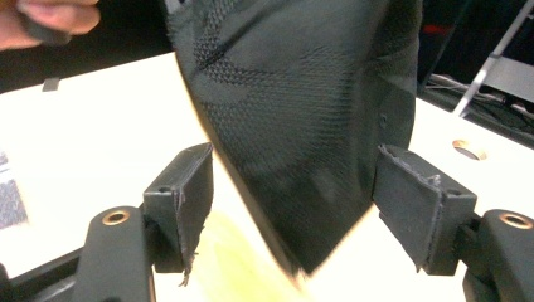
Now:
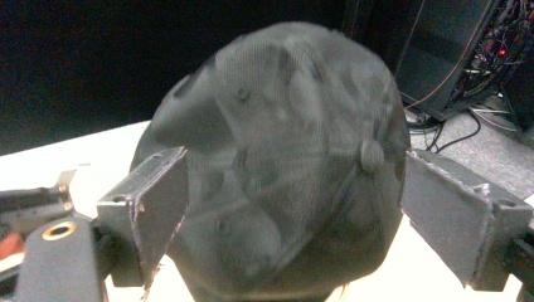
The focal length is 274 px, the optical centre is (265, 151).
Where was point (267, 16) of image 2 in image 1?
out of view
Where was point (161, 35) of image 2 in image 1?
out of view
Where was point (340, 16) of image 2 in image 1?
out of view
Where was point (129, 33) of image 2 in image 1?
out of view
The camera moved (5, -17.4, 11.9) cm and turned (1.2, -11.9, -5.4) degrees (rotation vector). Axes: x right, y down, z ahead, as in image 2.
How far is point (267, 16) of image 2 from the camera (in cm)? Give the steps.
Same point in image 1: out of view, so can't triangulate
Depth by eye ≈ 116.4 cm
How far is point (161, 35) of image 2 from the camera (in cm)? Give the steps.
Same point in image 1: out of view, so can't triangulate
Depth by eye ≈ 101.5 cm
